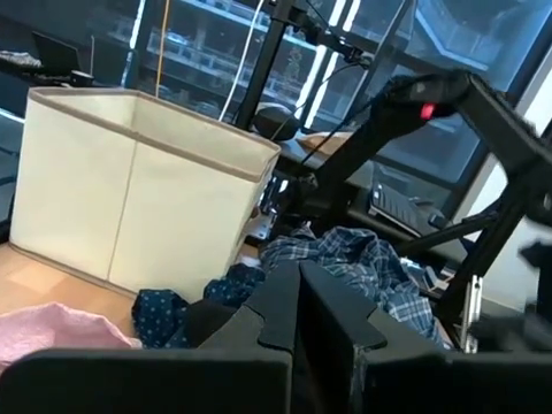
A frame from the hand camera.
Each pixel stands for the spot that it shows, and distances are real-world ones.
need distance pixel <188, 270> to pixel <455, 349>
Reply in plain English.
Looks like 56.0cm.
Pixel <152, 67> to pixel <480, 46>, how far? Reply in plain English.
About 274.2cm apart.
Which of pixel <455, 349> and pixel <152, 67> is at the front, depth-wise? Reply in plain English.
Pixel <455, 349> is closer to the camera.
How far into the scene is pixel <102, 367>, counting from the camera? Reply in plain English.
Roughly 3.3cm from the viewpoint.
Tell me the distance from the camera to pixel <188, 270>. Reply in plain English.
Around 45.9cm.
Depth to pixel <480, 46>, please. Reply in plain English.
Approximately 308.9cm.
